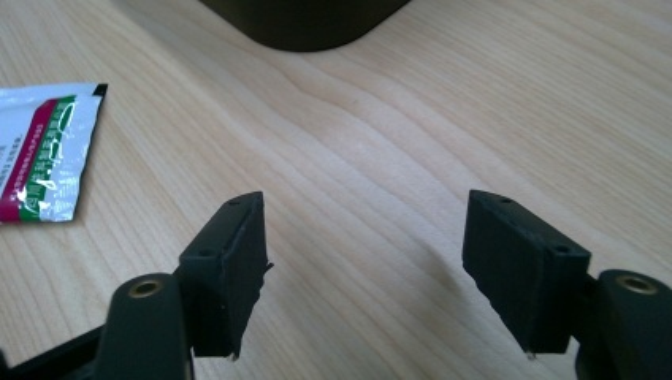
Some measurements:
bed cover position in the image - not visible
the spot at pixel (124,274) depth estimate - 0.117 m
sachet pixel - (43,155)
